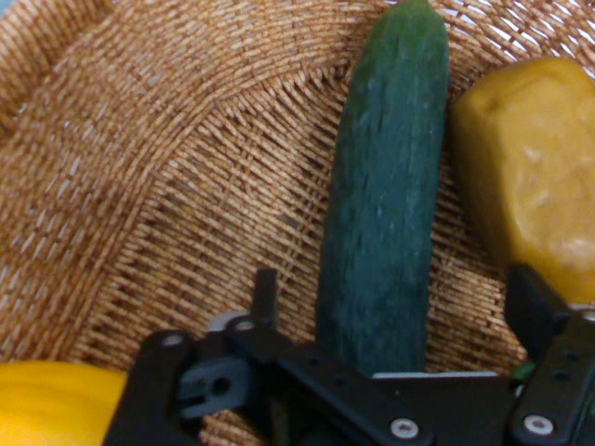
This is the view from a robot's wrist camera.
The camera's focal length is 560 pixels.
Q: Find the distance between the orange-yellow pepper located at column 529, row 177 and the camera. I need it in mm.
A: 190 millimetres from the camera.
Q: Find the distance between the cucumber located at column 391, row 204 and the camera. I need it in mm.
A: 193 millimetres from the camera.
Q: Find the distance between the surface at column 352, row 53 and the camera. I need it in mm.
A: 237 millimetres from the camera.
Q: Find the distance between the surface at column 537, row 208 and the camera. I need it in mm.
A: 190 millimetres from the camera.
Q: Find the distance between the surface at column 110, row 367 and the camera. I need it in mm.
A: 214 millimetres from the camera.
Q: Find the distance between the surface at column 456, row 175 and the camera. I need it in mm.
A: 228 millimetres from the camera.
